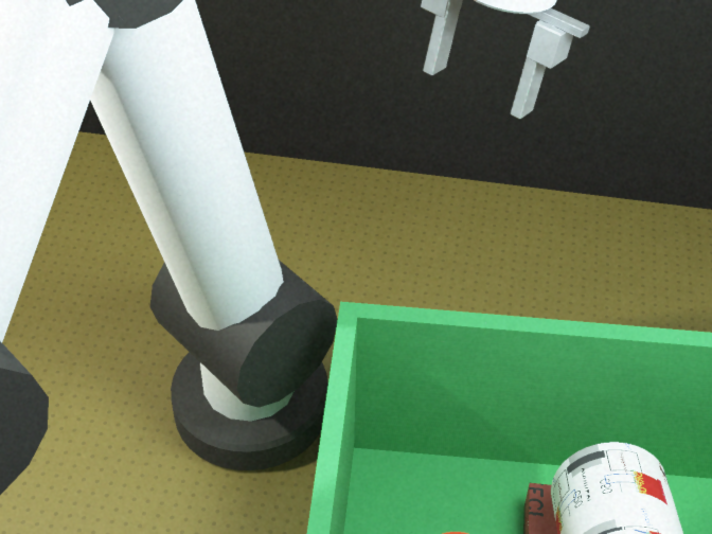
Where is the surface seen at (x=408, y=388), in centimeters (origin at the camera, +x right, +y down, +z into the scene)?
(4.1, 9.5, 91.4)

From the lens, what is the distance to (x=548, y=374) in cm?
88.5

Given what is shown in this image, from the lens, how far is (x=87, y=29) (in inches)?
22.67

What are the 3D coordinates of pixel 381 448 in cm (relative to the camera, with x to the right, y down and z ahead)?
(2.2, 15.2, 97.7)

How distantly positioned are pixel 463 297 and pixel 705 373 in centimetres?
28.9

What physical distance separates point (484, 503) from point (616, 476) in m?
0.17

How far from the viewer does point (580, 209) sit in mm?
1186

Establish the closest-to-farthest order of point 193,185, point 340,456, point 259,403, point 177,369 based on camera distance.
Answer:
point 193,185 < point 340,456 < point 259,403 < point 177,369

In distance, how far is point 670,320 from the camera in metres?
1.09

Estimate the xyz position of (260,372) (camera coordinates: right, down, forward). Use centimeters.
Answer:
(-7.2, 7.9, 87.9)

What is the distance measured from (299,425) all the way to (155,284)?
0.543ft

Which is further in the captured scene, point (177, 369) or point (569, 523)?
point (177, 369)

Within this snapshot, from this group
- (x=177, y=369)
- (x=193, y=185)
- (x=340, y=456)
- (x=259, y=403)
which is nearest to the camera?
(x=193, y=185)

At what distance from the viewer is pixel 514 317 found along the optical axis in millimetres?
861

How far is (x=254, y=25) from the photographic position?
1.22 metres

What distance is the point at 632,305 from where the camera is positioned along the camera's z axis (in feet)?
3.60

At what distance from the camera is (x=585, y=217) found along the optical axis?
1.18 meters

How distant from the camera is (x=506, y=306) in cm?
109.4

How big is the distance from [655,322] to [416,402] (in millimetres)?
285

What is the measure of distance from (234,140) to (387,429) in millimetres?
316

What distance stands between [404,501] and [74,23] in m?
0.52

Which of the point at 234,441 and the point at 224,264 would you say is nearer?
the point at 224,264
